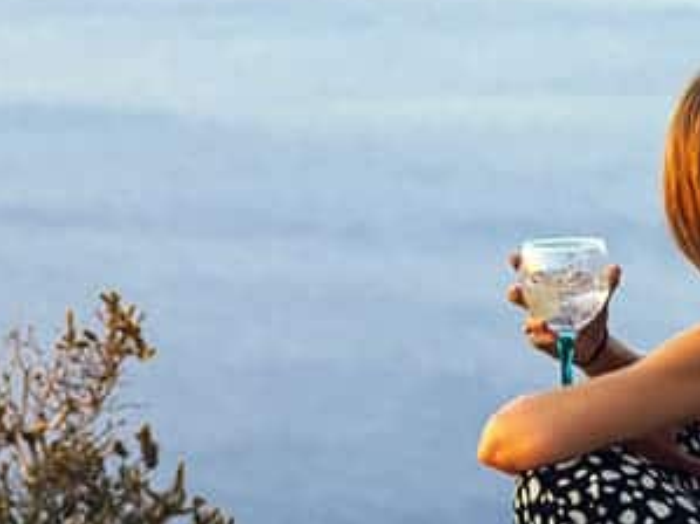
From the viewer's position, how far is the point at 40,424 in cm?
518

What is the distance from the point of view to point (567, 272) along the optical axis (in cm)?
373

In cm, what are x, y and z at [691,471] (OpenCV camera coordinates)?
(51, 32, 392)

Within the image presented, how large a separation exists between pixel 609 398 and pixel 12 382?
1889 mm

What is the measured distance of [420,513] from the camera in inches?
2958

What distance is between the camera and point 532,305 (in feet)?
12.6

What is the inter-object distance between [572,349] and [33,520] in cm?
152

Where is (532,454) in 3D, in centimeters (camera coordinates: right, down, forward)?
(26, 27, 365)

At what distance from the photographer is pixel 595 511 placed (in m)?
3.65

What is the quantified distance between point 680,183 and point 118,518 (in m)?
1.77

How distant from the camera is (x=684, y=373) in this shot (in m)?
3.66

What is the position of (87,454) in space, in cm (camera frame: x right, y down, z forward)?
(-52, 38, 511)

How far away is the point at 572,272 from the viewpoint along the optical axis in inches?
147

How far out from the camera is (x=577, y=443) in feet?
11.9

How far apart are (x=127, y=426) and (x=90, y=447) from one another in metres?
0.09

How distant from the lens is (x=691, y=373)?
3.67 metres
